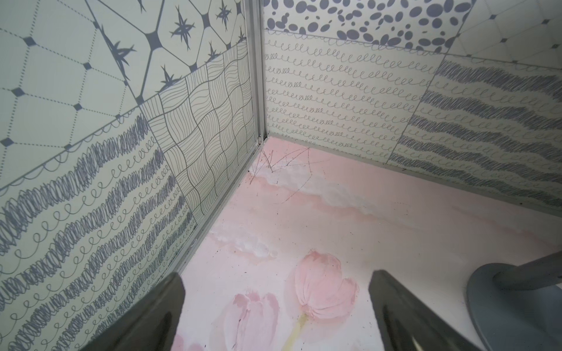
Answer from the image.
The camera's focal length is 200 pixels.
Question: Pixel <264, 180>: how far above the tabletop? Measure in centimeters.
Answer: ~0.0 centimeters

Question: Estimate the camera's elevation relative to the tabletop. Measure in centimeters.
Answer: ~39.2 centimeters

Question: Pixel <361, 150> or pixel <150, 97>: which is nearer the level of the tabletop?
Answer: Pixel <361, 150>

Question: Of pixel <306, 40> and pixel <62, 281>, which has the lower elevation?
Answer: Pixel <62, 281>

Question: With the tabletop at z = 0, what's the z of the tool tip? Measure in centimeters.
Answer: ~28.9 centimeters

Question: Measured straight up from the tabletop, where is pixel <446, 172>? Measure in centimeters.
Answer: ~1.8 centimeters

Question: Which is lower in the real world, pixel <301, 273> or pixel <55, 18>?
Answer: Pixel <301, 273>

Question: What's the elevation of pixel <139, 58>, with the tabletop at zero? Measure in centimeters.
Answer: ~30.8 centimeters

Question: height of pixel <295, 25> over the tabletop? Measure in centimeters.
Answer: ~29.4 centimeters

